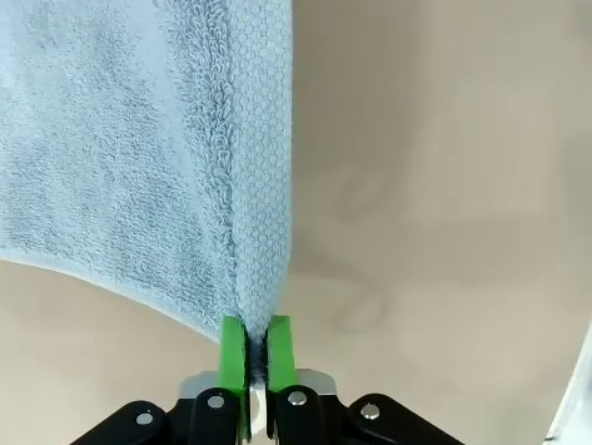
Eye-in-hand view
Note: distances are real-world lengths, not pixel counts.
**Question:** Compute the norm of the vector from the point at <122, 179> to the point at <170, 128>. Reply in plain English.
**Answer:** Straight-line distance, the point at <122, 179> to the point at <170, 128>: 3.3 cm.

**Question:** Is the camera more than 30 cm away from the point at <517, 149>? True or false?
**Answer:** False.

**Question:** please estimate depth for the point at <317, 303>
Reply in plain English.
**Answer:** Seen from the camera, the point at <317, 303> lies at a depth of 21.5 cm.

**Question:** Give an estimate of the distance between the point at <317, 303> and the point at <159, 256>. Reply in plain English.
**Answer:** A string stretched from the point at <317, 303> to the point at <159, 256> would measure 7.7 cm.

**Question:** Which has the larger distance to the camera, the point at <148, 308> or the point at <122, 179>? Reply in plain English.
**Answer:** Comparing how far the point at <148, 308> and the point at <122, 179> are from the camera, the farther is the point at <148, 308>.

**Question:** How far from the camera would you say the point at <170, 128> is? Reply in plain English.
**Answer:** The camera depth at the point at <170, 128> is 17.0 cm.

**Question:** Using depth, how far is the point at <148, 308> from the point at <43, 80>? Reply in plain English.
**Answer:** The Euclidean distance from the point at <148, 308> to the point at <43, 80> measures 12.2 cm.

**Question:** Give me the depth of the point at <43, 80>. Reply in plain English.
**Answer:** From where the picture was taken, the point at <43, 80> is about 16.9 cm away.

